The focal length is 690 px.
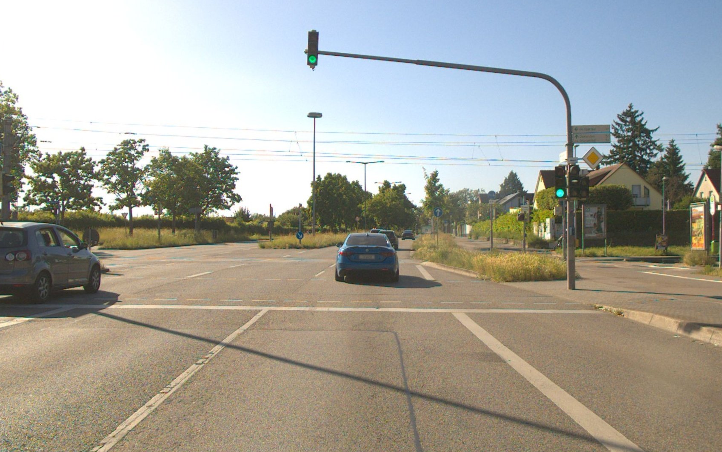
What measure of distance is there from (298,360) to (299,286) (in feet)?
32.6

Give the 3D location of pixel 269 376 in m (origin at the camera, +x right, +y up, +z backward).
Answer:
(-0.93, -1.44, -6.94)

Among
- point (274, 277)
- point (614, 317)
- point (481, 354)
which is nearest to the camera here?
point (481, 354)

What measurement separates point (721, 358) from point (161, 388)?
6.52 metres

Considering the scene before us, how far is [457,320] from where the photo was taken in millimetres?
11792

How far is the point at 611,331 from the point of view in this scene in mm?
10470

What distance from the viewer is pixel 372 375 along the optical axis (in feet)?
23.1

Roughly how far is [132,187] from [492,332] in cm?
7227

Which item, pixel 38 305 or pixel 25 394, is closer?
pixel 25 394

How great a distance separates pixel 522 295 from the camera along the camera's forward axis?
52.5 feet

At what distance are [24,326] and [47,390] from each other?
456 cm

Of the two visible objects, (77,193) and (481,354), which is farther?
(77,193)

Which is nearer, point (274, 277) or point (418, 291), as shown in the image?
point (418, 291)

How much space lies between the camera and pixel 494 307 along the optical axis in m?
13.8

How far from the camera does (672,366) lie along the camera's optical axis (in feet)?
25.6

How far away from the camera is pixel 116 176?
78.8 meters

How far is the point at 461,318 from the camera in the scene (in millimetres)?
12079

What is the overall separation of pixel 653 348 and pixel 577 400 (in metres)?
3.26

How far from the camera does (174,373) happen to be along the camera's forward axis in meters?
7.14

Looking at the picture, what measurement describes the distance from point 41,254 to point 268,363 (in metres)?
8.03

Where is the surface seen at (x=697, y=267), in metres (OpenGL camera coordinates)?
(13.25, -1.57, -26.89)

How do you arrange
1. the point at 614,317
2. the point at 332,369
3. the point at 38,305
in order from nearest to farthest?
the point at 332,369 < the point at 614,317 < the point at 38,305

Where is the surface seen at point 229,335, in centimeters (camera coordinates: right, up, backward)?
(-184, -146, -967)
